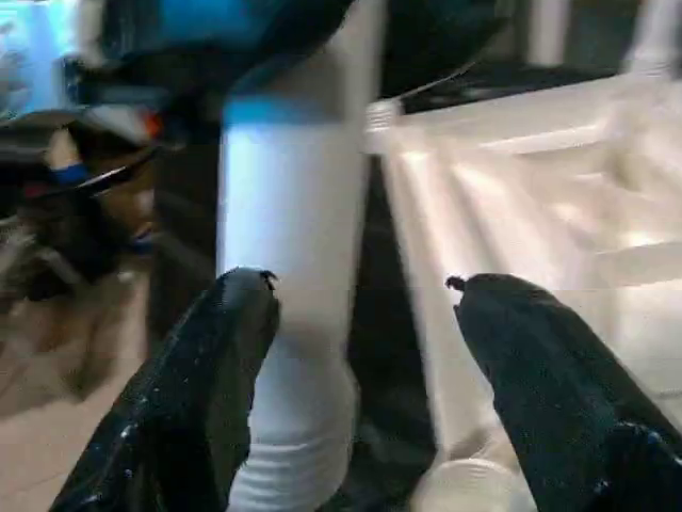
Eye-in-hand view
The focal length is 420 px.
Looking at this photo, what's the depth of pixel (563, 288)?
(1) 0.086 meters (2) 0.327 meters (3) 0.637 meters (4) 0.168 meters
2
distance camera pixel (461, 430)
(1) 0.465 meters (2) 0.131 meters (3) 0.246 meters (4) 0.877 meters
3
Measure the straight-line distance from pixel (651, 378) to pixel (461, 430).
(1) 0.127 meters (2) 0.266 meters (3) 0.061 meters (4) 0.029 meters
1
